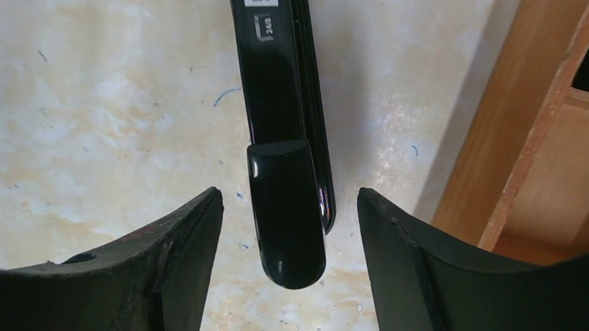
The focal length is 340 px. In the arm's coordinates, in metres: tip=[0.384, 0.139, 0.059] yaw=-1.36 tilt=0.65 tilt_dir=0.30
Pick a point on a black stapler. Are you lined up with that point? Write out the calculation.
Black stapler: pixel (282, 154)
Where the gripper would land if lowered vertically: (291, 193)
Error right in the image ≈ -0.002 m
Error up in the image ≈ 0.023 m
Image right, in the arm's axes = (cos(yaw), sin(yaw)) = (cos(-1.36), sin(-1.36)) = (0.209, -0.978)
Image up, in the arm's axes = (-sin(yaw), cos(yaw)) = (0.978, 0.209)
Move = error right × image right + error up × image up = -0.002 × (0.209, -0.978) + 0.023 × (0.978, 0.209) = (0.022, 0.007) m
Target = tip + move = (0.384, 0.139) + (0.022, 0.007) = (0.406, 0.146) m
Distance to move = √(0.022² + 0.007²) = 0.023 m
Lined up (within 0.02 m)? 0.023 ≥ 0.02, so no
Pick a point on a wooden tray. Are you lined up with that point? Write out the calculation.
Wooden tray: pixel (515, 114)
Where the gripper would land if lowered vertically: (291, 193)
Error right in the image ≈ 0.096 m
Error up in the image ≈ 0.037 m
Image right, in the arm's axes = (cos(yaw), sin(yaw)) = (cos(-1.36), sin(-1.36)) = (0.209, -0.978)
Image up, in the arm's axes = (-sin(yaw), cos(yaw)) = (0.978, 0.209)
Move = error right × image right + error up × image up = 0.096 × (0.209, -0.978) + 0.037 × (0.978, 0.209) = (0.056, -0.086) m
Target = tip + move = (0.384, 0.139) + (0.056, -0.086) = (0.440, 0.053) m
Distance to move = √(0.056² + (-0.086)²) = 0.103 m
Lined up (within 0.02 m)? 0.103 ≥ 0.02, so no
